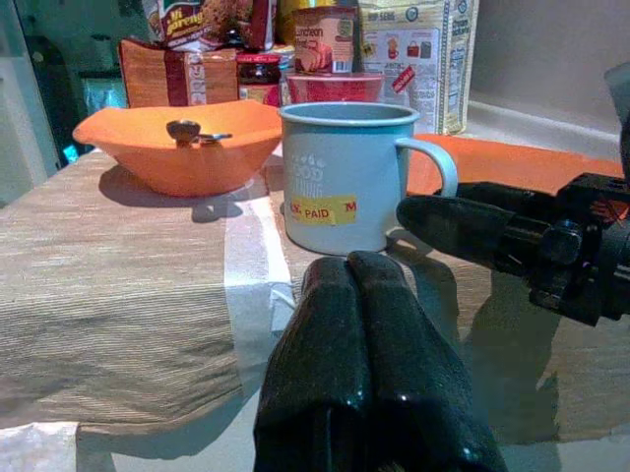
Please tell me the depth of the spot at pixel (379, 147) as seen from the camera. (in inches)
8.3 in

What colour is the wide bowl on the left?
Orange

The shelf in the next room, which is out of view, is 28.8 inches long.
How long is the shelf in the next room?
The shelf in the next room is 28.8 inches long.

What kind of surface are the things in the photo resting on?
They are on a table covered with a brownish striped cloth.

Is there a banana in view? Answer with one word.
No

